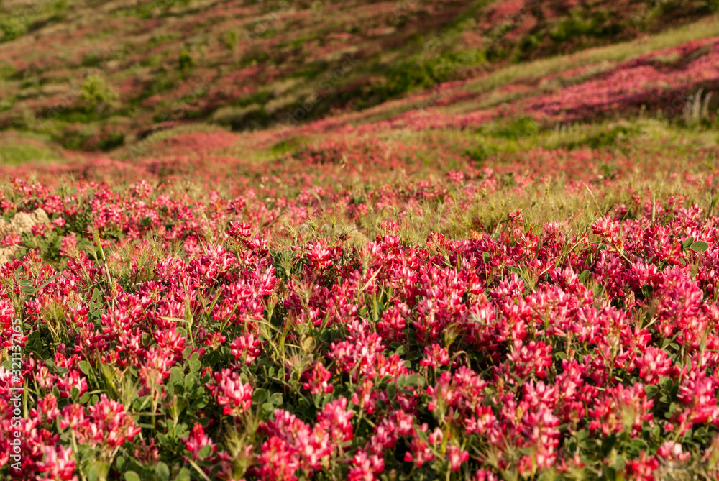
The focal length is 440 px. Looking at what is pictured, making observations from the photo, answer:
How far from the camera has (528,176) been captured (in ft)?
25.1

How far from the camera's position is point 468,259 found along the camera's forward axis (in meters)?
3.04

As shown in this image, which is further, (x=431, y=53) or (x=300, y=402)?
(x=431, y=53)

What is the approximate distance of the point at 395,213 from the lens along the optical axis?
4.50 m

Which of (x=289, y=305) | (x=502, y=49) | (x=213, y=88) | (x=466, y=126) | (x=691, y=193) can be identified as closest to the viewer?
(x=289, y=305)

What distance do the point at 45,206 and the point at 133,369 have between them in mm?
4156

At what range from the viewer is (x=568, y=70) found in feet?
70.7

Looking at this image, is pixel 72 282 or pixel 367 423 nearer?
pixel 367 423

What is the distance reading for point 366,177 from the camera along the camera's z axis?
8898 millimetres

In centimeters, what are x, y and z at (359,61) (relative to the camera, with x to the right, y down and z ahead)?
(3, -1370, 3369)

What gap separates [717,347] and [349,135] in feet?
53.0

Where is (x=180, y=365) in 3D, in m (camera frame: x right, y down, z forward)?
(-0.94, 0.65, 2.30)

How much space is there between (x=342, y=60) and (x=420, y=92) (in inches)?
407

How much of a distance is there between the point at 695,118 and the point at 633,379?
14341 mm

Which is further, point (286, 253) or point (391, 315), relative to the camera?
point (286, 253)

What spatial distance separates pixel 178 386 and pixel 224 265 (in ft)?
3.45

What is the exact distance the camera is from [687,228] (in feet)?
10.5

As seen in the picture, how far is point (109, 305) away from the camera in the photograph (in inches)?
104

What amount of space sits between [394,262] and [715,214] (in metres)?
3.05

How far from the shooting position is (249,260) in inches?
129

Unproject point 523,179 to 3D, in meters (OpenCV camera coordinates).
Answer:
(2.53, -0.94, 6.80)

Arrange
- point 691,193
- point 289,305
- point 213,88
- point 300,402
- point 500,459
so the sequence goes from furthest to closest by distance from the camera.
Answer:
point 213,88 → point 691,193 → point 289,305 → point 300,402 → point 500,459

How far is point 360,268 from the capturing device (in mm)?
2920
